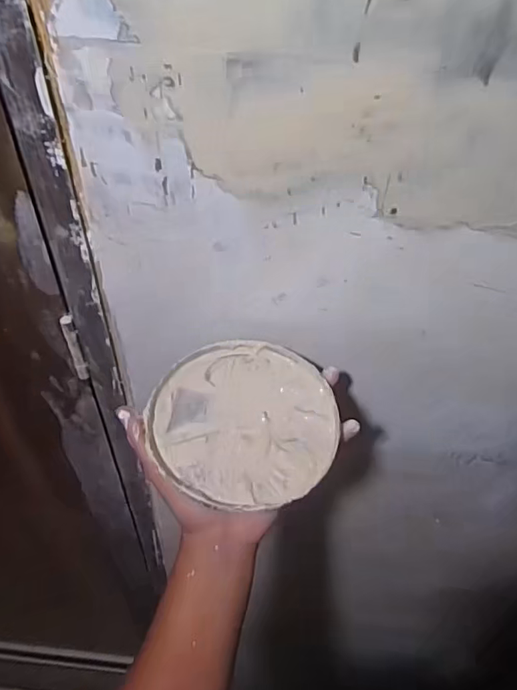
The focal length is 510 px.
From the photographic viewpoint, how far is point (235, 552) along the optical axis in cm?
38.2

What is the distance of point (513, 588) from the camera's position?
0.771 metres

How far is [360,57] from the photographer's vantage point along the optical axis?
0.302 meters

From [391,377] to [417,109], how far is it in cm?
25.2

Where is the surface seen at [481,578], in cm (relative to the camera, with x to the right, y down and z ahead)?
(34.6, 36.0, 79.1)

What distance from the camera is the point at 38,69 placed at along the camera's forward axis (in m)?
0.326

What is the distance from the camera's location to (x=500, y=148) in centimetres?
33.2

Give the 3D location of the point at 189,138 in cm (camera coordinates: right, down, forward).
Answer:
(-4.7, -14.1, 34.9)

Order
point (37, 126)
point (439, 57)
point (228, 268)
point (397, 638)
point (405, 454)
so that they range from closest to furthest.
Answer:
point (439, 57) < point (37, 126) < point (228, 268) < point (405, 454) < point (397, 638)

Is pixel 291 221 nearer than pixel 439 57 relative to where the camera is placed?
No

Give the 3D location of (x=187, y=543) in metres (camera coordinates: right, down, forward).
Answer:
(-0.054, 0.151, 0.390)

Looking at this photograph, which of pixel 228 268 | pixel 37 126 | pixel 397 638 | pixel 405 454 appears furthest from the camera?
pixel 397 638

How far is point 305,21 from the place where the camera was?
292mm

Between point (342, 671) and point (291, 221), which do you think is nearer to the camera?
point (291, 221)

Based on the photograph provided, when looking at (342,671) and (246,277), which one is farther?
(342,671)

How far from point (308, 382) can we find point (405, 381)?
0.382ft

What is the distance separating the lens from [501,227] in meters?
0.369

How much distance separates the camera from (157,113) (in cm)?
33.7

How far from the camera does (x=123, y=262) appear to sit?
16.87 inches

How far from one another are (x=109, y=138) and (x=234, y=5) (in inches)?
4.72

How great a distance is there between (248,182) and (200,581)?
0.297m

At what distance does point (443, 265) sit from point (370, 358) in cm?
11.5

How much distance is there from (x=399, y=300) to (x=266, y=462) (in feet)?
0.562
